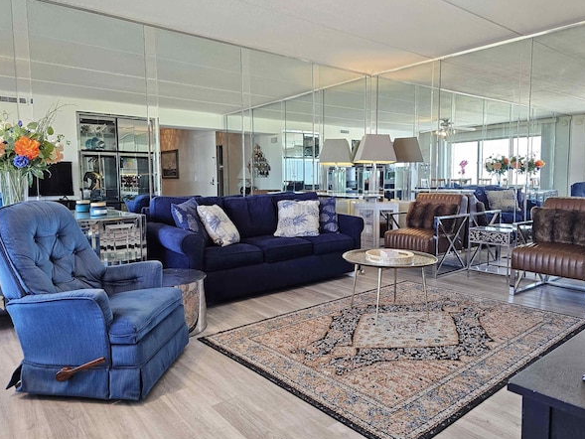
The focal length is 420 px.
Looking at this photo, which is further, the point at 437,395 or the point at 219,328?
the point at 219,328

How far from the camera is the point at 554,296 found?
157 inches

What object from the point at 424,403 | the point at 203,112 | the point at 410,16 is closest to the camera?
the point at 424,403

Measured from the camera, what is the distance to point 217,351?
279 cm

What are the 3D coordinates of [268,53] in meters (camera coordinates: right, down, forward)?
(-0.33, -2.28, 5.81)

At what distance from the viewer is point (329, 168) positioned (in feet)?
23.9

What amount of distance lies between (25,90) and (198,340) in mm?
3043

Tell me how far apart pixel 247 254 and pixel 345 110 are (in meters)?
4.32

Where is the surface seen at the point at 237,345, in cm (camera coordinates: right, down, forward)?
(-37, 85, 287)

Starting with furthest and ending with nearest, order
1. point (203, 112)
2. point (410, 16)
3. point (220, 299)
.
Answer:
point (203, 112), point (410, 16), point (220, 299)

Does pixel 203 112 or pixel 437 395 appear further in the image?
pixel 203 112

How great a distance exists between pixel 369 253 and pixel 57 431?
8.11 ft

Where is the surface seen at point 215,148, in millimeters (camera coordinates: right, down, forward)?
(-1380, -1265, 7558)

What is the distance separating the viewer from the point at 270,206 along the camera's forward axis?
4.87m

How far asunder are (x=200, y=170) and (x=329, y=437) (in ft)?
23.1

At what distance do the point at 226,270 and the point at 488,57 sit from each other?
461 cm

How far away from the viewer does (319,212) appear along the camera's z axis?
4862 mm

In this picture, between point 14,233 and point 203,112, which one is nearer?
point 14,233

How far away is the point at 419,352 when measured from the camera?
2710 mm

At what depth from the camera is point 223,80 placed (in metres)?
6.27

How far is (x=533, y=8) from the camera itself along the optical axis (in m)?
4.34

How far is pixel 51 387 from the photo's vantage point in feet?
7.13

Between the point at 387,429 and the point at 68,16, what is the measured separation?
4741 mm
